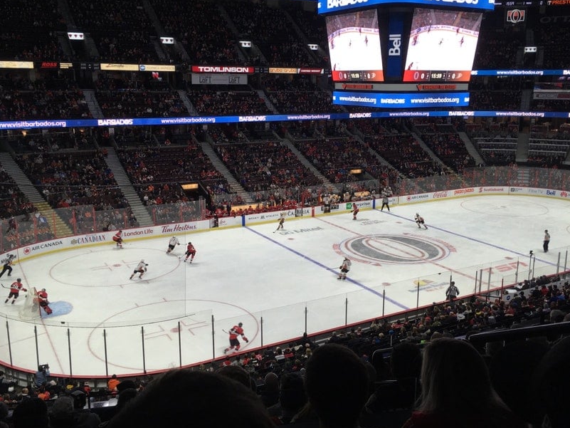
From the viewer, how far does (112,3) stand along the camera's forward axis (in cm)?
4690

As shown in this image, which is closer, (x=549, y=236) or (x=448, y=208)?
(x=549, y=236)

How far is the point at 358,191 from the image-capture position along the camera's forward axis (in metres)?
41.4

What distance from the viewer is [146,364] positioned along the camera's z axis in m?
15.7

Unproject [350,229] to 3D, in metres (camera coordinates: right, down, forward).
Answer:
(4.09, 0.98, 34.34)

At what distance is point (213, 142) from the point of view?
4396 centimetres

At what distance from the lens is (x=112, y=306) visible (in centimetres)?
2111

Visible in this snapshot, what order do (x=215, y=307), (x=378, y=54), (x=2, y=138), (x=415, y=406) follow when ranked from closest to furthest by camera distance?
(x=415, y=406) → (x=215, y=307) → (x=378, y=54) → (x=2, y=138)

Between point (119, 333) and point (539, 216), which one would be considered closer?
point (119, 333)

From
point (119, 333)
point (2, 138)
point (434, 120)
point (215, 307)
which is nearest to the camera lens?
point (119, 333)

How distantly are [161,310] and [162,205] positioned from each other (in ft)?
38.3

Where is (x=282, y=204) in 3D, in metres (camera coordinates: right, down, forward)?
(-0.13, -0.63, 37.75)

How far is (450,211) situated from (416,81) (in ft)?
47.5

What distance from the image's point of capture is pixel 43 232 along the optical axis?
27.0 metres

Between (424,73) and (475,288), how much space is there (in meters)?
11.8

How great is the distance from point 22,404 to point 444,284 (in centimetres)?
2049

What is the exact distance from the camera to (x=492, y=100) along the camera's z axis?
56.2 metres

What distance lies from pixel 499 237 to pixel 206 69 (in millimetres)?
26802

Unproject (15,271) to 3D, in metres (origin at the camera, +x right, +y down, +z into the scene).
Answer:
(-12.01, 2.57, 25.21)

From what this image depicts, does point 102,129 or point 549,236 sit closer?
point 549,236

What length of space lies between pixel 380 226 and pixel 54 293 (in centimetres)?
1995

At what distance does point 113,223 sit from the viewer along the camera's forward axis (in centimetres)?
2971

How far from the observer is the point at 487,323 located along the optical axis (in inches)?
536
